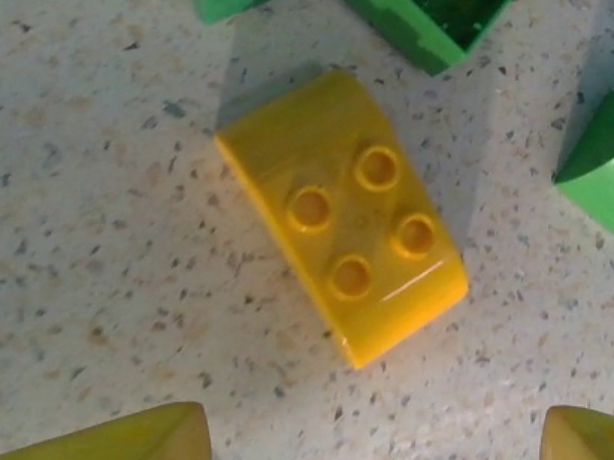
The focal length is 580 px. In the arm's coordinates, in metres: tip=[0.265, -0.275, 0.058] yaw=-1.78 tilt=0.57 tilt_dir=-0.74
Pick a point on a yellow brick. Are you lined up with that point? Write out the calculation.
Yellow brick: pixel (341, 217)
Where the gripper would land: (313, 370)
Gap right in the image ≈ 0.002 m
Gap up in the image ≈ 0.036 m
Image right, in the arm's axes = (cos(yaw), sin(yaw)) = (cos(-1.78), sin(-1.78)) = (-0.208, -0.978)
Image up, in the arm's axes = (-sin(yaw), cos(yaw)) = (0.978, -0.208)
Move = gap right * image right + gap up * image up = 0.002 * (-0.208, -0.978) + 0.036 * (0.978, -0.208) = (0.035, -0.009) m
Target = tip + move = (0.265, -0.275) + (0.035, -0.009) = (0.300, -0.284) m
Length of the move = sqrt(0.035^2 + (-0.009)^2) = 0.036 m
Lined up (within 0.02 m)? 0.036 >= 0.02, so no
